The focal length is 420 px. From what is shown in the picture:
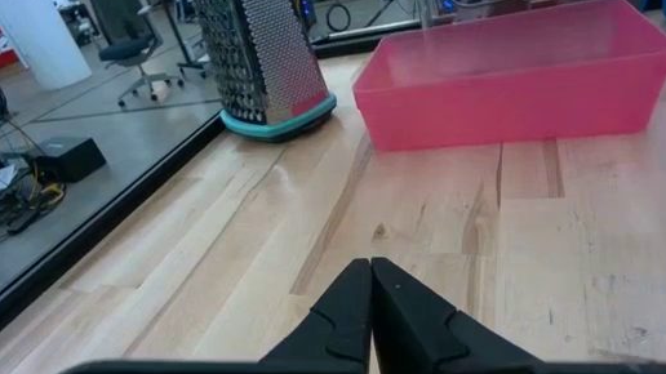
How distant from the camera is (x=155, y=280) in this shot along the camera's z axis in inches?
13.02

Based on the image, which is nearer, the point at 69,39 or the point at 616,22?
the point at 616,22

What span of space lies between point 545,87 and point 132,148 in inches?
132.93

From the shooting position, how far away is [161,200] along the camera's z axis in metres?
0.443

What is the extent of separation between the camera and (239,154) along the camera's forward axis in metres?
0.496

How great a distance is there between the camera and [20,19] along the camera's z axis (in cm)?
440.7

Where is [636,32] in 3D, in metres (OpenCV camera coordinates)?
(0.274, -0.139, 0.377)

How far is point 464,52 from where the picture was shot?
0.501 metres

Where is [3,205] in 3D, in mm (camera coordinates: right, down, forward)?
(-2326, 133, 2911)

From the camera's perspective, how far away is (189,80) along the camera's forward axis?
4.529 metres

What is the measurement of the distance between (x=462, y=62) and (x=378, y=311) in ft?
1.566

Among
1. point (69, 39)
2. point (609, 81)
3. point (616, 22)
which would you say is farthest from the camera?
point (69, 39)

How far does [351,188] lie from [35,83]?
636.9 centimetres

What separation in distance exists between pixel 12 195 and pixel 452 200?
3576 millimetres

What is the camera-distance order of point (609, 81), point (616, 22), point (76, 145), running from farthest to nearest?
point (76, 145) → point (616, 22) → point (609, 81)

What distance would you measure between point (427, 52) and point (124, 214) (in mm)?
392

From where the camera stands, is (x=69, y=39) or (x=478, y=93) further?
(x=69, y=39)

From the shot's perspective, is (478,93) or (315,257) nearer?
(315,257)

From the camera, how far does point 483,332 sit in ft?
0.217

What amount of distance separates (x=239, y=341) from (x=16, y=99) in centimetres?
678.2

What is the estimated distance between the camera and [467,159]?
0.370m

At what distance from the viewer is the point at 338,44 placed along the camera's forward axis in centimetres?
75.6

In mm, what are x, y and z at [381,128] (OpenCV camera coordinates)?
(45, -55, 396)
